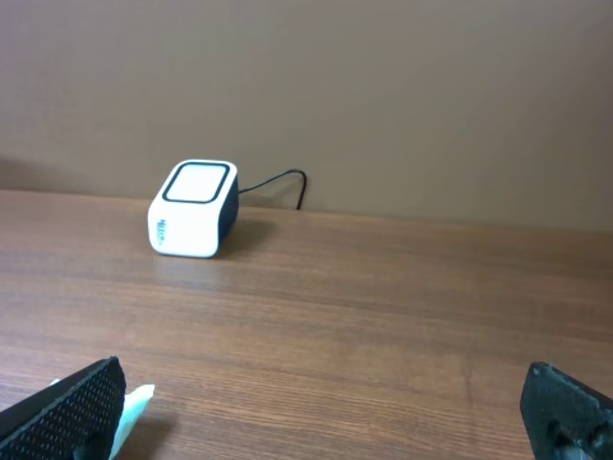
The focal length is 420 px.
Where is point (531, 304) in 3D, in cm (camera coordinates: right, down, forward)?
(23.1, 7.6, 41.3)

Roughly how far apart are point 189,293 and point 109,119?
352mm

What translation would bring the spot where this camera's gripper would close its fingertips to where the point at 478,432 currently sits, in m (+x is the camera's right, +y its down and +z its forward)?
(0.117, 0.108, 0.190)

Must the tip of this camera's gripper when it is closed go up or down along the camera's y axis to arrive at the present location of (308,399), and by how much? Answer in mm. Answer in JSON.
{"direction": "down", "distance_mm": 94}

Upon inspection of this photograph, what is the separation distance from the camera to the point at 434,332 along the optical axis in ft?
1.241

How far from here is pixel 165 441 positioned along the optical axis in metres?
0.287

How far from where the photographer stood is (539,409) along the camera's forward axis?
8.5 centimetres

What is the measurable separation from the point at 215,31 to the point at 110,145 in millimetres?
250

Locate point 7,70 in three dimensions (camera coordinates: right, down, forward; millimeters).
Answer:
(-449, -239, 635)

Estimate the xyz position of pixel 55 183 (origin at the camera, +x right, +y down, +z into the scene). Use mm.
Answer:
(-421, -78, 710)

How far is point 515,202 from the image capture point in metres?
0.573

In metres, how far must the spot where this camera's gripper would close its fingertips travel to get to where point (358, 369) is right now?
0.262

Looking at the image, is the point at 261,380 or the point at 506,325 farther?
the point at 506,325

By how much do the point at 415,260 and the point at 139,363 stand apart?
1.035 feet

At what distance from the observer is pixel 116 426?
95 mm

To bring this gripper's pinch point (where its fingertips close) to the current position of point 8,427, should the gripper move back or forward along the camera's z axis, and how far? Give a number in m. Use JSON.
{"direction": "back", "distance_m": 0.030}

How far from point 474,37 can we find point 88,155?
592 millimetres

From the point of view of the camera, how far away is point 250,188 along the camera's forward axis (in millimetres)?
643

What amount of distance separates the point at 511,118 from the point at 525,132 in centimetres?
2.7

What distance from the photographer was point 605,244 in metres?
0.523

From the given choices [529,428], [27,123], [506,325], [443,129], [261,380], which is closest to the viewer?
[529,428]

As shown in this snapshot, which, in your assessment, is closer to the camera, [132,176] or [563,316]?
[563,316]

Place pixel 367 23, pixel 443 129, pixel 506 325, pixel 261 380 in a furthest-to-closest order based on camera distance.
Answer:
1. pixel 443 129
2. pixel 367 23
3. pixel 506 325
4. pixel 261 380

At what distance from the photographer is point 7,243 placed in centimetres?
54.8

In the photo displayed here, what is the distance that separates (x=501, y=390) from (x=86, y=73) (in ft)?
2.166

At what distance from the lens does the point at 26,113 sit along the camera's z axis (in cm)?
66.1
